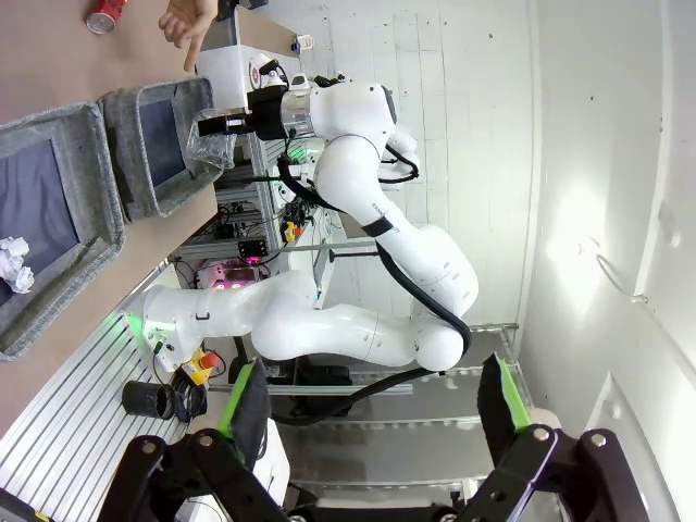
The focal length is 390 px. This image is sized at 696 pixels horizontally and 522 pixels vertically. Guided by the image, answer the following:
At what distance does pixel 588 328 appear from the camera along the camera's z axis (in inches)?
91.55

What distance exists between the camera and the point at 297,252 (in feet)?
6.74

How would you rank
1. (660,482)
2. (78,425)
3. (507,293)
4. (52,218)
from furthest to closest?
(507,293) > (660,482) > (78,425) > (52,218)

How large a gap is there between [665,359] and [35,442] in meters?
2.27

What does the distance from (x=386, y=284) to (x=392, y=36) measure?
89.18 inches

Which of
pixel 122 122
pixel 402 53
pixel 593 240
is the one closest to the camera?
pixel 122 122

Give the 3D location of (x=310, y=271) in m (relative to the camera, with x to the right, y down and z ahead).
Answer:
(-0.253, 0.025, 2.332)

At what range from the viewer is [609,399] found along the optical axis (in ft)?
6.50

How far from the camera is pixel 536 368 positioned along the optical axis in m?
3.35

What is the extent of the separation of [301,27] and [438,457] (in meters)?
3.69

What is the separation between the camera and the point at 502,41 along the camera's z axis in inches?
108.25

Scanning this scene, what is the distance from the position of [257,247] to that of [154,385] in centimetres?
123.1

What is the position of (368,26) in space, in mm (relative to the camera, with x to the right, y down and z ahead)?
(122, -1967, 2817)

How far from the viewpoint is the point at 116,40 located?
52.0cm

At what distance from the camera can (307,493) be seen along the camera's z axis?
2.35m

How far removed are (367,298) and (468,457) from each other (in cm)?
180.0

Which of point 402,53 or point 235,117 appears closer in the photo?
point 235,117

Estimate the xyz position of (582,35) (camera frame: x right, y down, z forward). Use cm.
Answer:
(153.8, -155.6, 200.2)

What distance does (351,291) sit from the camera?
152.47 inches

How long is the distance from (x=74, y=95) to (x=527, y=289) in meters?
3.91

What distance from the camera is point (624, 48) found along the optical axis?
1.57 meters

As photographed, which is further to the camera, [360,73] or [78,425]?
[360,73]

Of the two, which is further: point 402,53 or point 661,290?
point 402,53
